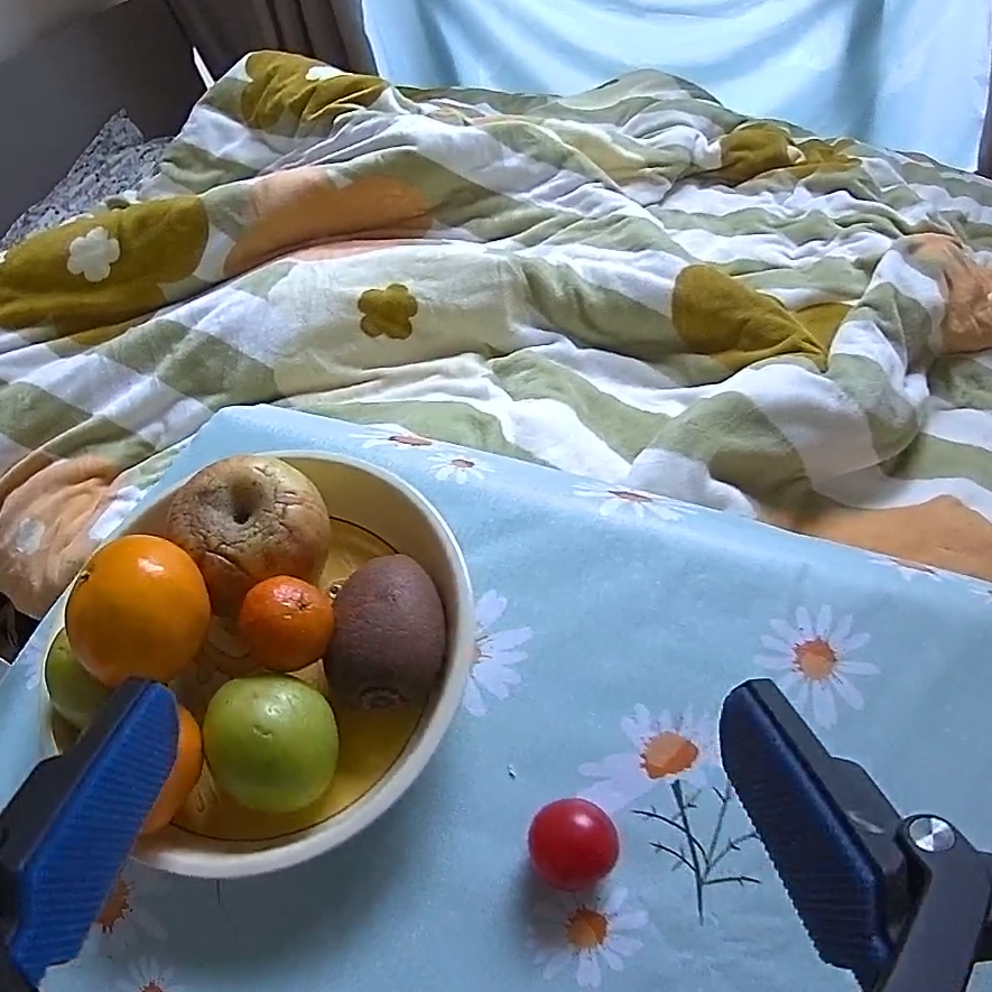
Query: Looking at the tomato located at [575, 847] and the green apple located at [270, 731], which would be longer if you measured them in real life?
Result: green apple
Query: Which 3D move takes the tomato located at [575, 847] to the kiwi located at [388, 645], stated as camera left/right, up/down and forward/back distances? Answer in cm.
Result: left by 6.4; up by 6.2; forward by 4.3
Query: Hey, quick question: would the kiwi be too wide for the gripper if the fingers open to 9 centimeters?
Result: No
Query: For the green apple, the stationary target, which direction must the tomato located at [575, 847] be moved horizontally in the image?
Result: left
